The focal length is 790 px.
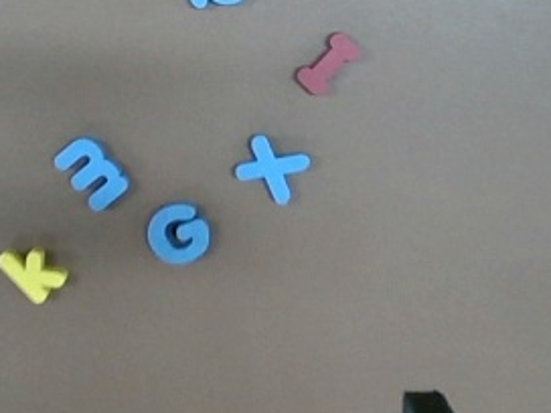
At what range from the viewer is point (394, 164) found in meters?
0.412

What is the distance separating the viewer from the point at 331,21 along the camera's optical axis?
0.391 m

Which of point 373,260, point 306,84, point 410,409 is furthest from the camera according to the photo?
point 373,260

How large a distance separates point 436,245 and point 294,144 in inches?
3.65

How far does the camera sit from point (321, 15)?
390 mm

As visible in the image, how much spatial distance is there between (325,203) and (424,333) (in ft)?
0.296

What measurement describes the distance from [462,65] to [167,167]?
160 mm

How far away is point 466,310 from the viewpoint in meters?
0.435

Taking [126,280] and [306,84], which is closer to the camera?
[306,84]

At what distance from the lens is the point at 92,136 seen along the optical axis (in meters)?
0.406

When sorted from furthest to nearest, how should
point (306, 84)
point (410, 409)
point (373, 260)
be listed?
point (373, 260) > point (306, 84) > point (410, 409)

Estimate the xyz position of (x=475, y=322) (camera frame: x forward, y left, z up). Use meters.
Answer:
(0.436, -0.106, -0.061)

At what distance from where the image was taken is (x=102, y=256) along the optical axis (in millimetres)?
425

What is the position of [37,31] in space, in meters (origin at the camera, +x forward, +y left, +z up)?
(0.391, 0.123, 0.090)

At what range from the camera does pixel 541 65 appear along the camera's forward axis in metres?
0.398

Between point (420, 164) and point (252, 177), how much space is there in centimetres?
8.7

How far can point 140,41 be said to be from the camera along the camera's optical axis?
0.392 metres

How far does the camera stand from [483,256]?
426 millimetres

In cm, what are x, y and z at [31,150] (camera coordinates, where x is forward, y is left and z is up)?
(40.8, 13.0, 3.0)

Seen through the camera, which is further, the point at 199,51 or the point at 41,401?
the point at 41,401

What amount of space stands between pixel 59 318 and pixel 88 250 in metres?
0.044

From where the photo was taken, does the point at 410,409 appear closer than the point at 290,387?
Yes

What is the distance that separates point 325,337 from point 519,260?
0.111m
